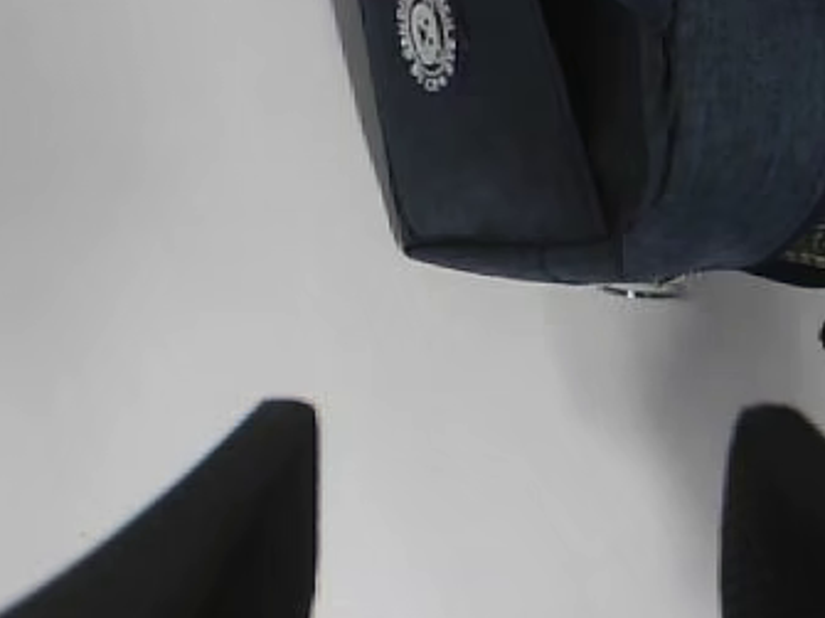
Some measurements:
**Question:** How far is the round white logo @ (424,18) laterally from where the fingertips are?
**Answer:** 1.0 inches to the left

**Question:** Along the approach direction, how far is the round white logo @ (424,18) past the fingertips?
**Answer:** 8.4 inches

